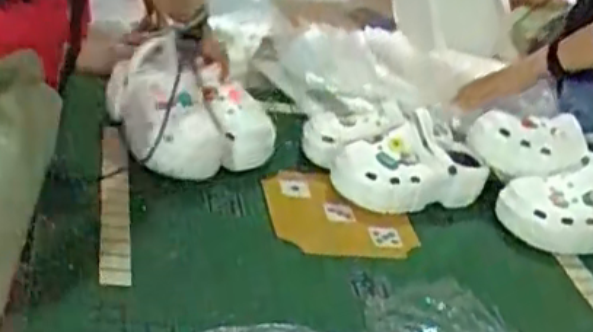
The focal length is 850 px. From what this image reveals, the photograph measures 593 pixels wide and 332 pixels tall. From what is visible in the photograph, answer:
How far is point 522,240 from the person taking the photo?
1276mm

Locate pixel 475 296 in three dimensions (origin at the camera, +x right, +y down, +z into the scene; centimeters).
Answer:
(24.0, 17.5, 115.5)

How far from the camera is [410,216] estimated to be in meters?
1.297

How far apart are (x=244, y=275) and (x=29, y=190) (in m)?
0.352

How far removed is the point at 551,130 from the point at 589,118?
301mm

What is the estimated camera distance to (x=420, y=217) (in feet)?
4.300

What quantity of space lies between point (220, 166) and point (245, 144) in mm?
70

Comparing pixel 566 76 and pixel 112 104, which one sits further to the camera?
pixel 566 76

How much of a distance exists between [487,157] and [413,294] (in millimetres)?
292

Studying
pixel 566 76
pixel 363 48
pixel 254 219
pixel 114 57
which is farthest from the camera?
pixel 363 48

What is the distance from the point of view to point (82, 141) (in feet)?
3.240

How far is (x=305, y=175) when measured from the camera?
131.6 centimetres

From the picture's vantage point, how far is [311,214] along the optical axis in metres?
1.275

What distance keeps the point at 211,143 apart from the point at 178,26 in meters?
0.172

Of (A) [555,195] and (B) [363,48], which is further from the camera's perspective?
(B) [363,48]

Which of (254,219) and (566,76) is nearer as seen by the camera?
(254,219)

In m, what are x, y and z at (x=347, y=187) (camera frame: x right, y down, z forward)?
(0.077, 0.032, 1.301)

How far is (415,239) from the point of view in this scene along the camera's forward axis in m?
1.249

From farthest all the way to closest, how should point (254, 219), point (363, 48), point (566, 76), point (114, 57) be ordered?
point (363, 48)
point (566, 76)
point (114, 57)
point (254, 219)

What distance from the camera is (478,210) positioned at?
1.334 m

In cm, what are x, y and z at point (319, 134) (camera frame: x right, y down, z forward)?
(3.4, -4.7, 127.6)

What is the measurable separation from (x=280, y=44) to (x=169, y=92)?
0.544 meters

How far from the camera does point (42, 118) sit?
37.58 inches
